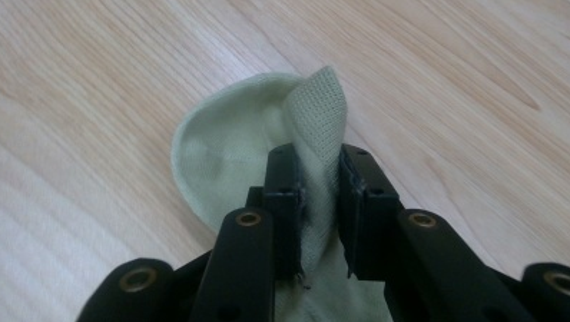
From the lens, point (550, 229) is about 126 millimeters away.
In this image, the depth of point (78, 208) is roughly 107 millimeters.
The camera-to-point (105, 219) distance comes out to 107 millimeters.
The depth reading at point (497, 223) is 124 millimeters.
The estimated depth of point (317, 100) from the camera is 94 millimeters.
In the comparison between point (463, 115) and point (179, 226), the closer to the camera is point (179, 226).
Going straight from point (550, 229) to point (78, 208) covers 181 millimeters.
